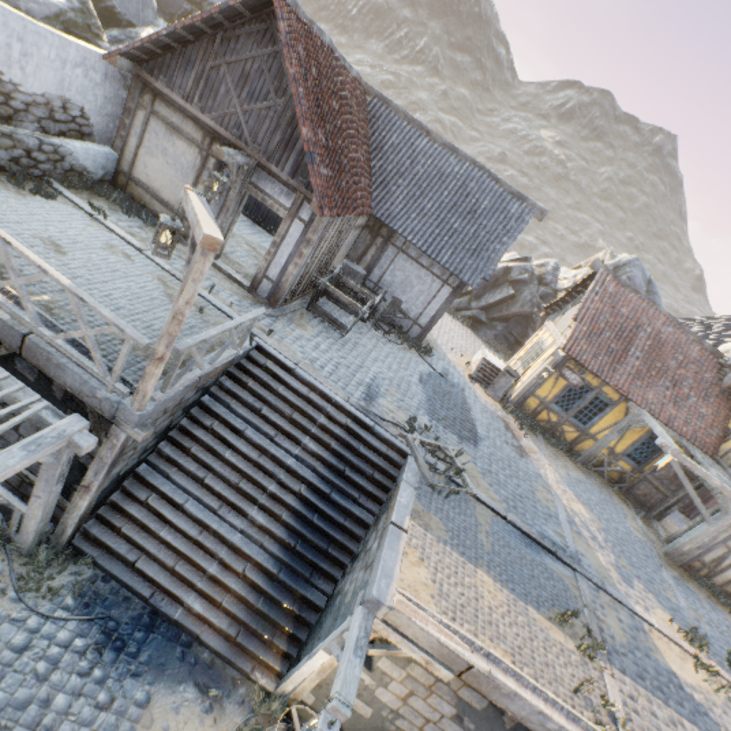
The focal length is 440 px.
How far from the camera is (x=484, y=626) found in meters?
7.14

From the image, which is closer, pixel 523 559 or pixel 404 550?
pixel 404 550

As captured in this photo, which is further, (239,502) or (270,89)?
(270,89)

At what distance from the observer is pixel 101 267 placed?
875cm

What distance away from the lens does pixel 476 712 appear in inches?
266

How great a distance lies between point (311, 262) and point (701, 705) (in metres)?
13.3

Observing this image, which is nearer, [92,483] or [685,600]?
[92,483]

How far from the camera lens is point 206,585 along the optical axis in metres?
7.69

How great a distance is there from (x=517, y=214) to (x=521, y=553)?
11.3 m

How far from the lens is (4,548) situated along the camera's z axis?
22.0ft

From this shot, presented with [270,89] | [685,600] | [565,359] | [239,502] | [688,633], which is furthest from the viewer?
[565,359]

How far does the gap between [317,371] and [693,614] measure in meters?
12.3

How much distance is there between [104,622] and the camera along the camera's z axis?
6.76 metres

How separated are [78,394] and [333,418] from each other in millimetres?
5106

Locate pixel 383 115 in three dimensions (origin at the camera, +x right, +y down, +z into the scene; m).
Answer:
(0.59, -8.72, 15.88)

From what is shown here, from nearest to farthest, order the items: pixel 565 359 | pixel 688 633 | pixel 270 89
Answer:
pixel 270 89 < pixel 688 633 < pixel 565 359

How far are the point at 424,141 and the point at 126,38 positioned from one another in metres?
13.9

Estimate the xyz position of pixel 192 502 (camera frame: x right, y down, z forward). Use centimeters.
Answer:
(-340, 270, 824)

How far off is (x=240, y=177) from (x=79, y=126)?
4.23 meters

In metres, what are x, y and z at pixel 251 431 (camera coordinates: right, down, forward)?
(-2.46, 1.44, 9.17)

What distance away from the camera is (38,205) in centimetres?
922

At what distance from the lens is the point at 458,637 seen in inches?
259

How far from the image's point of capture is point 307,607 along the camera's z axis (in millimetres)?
8128
